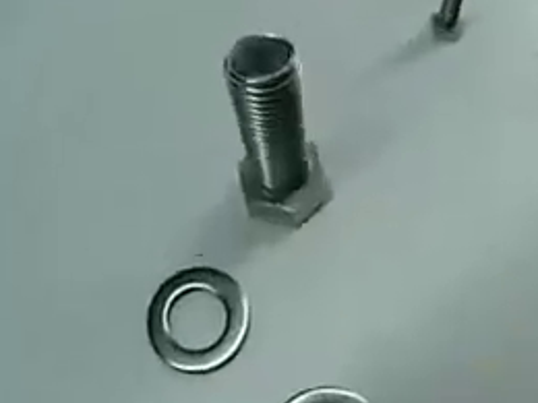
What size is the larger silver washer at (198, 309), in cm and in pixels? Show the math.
Physical size ≈ 3.6 cm
Opposite edges: (198, 267), (198, 373)
Size in pixels = 373 - 267 = 106 px
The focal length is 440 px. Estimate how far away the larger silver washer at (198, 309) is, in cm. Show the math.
Distance = focal length * physical size / size in pixels = 440 * 3.6 / 106 = 14.9 cm
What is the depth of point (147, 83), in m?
0.180
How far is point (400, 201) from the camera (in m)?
0.157
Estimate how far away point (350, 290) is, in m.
0.147
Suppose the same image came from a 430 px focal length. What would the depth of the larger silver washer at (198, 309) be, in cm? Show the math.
Distance = focal length * physical size / size in pixels = 430 * 3.6 / 106 = 14.6 cm
